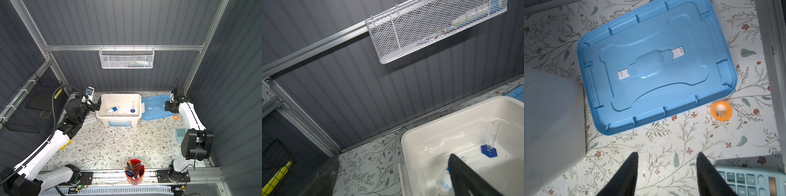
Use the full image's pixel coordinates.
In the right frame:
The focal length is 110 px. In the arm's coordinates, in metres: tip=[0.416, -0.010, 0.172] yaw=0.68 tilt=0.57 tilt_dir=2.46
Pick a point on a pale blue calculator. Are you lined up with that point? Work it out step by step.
Pale blue calculator: pixel (754, 183)
Spot straight below the gripper: (675, 126)
Offset right in the image ≈ 0.147 m
Offset up in the image ≈ -0.092 m
Image right, in the arm's axes = (cos(yaw), sin(yaw)) = (cos(0.68), sin(0.68)) = (0.778, 0.629)
Image up, in the arm's axes = (-sin(yaw), cos(yaw)) = (-0.629, 0.778)
Move = offset right · image right + offset up · image up = 0.147 · (0.778, 0.629) + (-0.092) · (-0.629, 0.778) = (0.172, 0.021) m
Goal = tip + move = (0.416, -0.010) + (0.172, 0.021) = (0.588, 0.011) m
Length of the move = √(0.172² + 0.021²) = 0.173 m
Lined up (within 0.02 m)? 0.173 ≥ 0.02, so no
